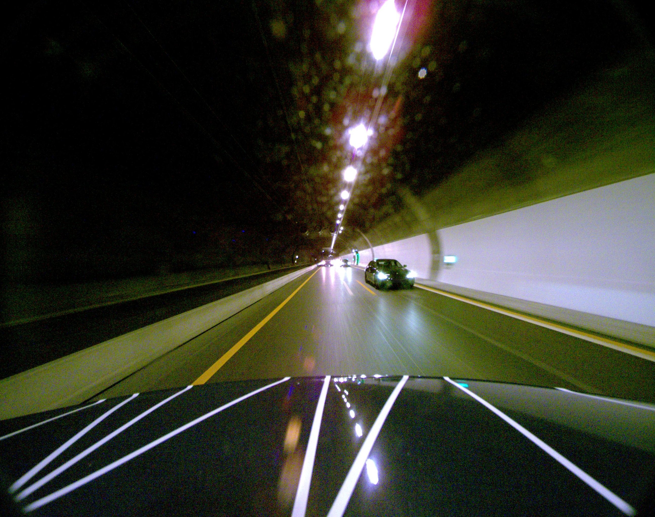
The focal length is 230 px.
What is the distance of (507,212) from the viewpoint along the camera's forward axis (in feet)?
26.1

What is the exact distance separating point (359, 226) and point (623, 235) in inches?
1046

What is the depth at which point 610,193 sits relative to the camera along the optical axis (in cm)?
508

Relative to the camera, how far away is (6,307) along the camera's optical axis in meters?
7.17

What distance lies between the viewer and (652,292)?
459 cm

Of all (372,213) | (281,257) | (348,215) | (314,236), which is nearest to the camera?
(372,213)

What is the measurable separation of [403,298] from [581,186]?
5925 millimetres

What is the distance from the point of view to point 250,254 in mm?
29697

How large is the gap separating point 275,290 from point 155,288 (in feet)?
24.7

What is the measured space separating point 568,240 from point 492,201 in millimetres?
2721

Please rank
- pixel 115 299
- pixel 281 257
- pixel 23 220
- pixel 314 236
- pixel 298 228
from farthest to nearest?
pixel 314 236, pixel 281 257, pixel 298 228, pixel 115 299, pixel 23 220

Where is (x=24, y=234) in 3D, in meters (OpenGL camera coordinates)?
(-10.23, 0.89, -7.74)

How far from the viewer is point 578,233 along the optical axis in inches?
233

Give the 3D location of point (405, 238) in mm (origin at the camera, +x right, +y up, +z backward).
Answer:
(6282, 1831, -18906)

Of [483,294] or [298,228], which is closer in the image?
[483,294]

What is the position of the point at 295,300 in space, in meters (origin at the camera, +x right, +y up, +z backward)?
(-1.36, -1.59, -9.39)

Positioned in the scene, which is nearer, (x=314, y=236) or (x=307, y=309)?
(x=307, y=309)

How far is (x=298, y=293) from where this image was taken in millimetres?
11205

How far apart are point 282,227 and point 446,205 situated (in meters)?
27.3

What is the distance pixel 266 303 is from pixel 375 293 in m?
5.00

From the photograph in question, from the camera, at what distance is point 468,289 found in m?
10.5

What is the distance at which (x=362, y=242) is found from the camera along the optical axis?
3989 cm

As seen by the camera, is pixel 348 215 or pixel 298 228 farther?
pixel 298 228
